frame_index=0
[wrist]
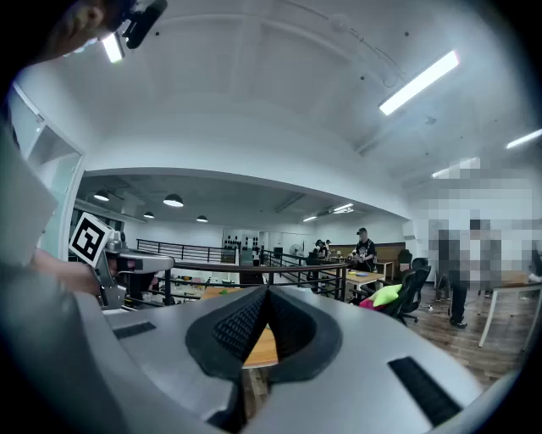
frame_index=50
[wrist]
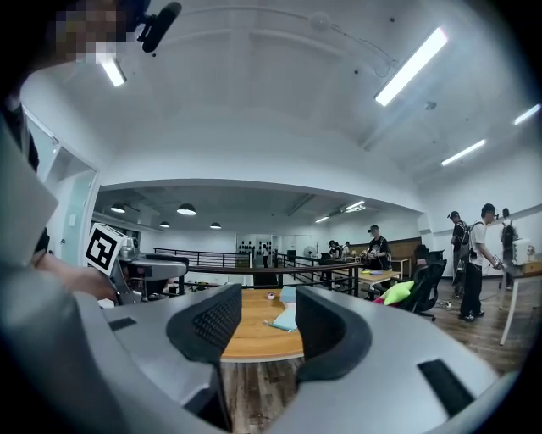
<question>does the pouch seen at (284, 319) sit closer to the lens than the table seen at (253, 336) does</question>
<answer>nope</answer>
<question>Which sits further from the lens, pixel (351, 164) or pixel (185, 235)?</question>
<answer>pixel (185, 235)</answer>
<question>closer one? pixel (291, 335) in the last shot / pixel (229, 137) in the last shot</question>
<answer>pixel (291, 335) in the last shot</answer>
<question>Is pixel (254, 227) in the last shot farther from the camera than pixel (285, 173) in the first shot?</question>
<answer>yep</answer>
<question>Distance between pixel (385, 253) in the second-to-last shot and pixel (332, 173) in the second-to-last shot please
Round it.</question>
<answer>4.0 m</answer>
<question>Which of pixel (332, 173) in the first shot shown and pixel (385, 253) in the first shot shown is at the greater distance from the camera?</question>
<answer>pixel (385, 253) in the first shot shown</answer>
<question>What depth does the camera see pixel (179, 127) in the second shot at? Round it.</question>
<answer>1.6 m</answer>
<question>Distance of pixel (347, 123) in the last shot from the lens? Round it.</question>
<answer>1.9 m</answer>
